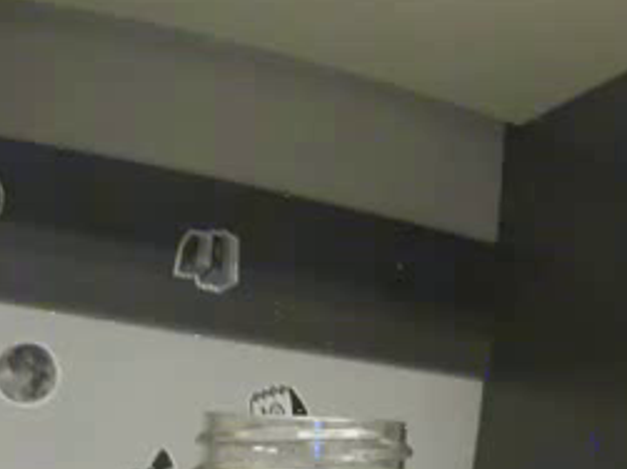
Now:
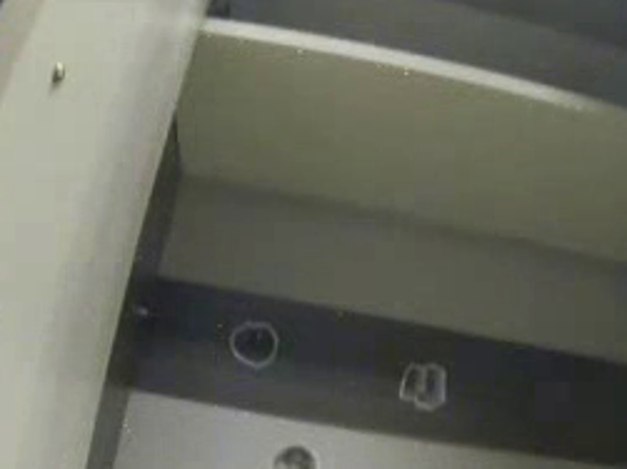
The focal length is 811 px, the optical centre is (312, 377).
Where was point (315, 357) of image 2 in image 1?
[56, 219]
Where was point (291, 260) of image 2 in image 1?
[31, 88]
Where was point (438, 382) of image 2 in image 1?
[228, 255]
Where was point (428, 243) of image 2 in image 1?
[222, 70]
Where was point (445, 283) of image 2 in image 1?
[243, 122]
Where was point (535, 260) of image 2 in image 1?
[367, 101]
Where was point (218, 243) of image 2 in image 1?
out of view
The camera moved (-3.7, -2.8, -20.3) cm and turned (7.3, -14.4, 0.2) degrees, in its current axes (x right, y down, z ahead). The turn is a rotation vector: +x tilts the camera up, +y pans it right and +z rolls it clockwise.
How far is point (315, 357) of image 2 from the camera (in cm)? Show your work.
Match in image 1: (56, 219)
Lens distortion: too large to triangulate
Depth by eye ≈ 71.2 cm
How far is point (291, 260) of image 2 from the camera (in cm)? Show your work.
Match in image 1: (31, 88)
Lens distortion: too large to triangulate
Depth by eye ≈ 72.5 cm
